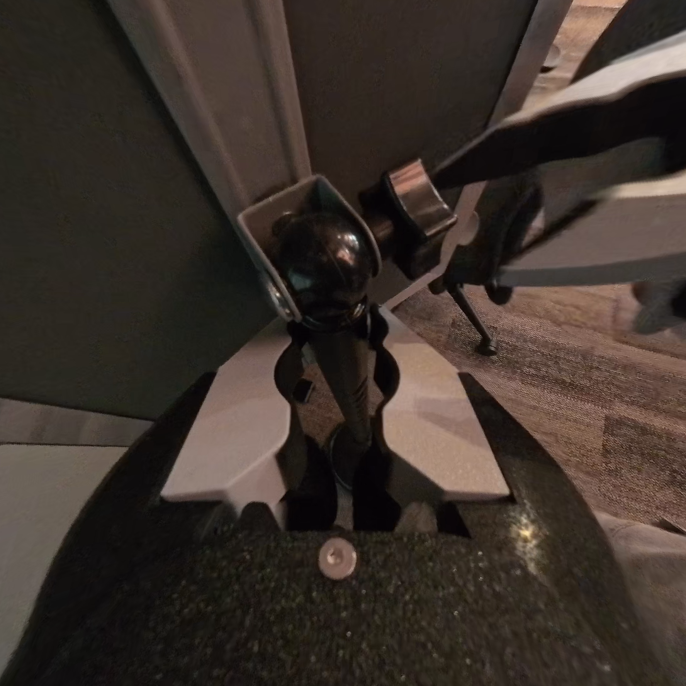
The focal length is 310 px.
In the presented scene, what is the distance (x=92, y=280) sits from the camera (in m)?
0.084

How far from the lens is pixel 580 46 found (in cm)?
174.8

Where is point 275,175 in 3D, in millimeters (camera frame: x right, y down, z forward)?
(-18, -45, 83)

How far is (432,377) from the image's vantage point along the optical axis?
0.093 metres

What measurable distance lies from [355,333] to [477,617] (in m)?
0.085

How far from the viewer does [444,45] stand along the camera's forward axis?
94mm

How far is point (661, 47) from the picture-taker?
9.8cm

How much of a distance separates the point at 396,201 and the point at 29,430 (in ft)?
0.628

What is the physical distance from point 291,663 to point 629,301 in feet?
5.025

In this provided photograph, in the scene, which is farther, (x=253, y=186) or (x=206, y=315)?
(x=206, y=315)

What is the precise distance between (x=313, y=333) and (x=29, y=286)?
75mm

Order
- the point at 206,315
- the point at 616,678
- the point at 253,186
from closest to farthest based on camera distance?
the point at 616,678 → the point at 253,186 → the point at 206,315

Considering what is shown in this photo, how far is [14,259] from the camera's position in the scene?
0.071 m

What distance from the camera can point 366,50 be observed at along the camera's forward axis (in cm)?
7.9

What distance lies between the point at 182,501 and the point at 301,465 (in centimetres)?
2.9

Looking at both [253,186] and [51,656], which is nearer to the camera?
[51,656]

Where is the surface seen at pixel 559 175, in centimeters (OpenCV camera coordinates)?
(7.9, -6.1, 11.4)

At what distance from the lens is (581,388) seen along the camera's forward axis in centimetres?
103.6

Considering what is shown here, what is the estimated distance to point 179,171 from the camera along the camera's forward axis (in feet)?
0.234

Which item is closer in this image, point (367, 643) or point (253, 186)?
point (367, 643)

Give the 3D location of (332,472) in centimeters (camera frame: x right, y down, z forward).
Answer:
(-3.5, 42.0, 100.2)

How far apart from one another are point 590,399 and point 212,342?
1.248 metres

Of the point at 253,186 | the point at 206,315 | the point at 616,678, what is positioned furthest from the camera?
the point at 206,315
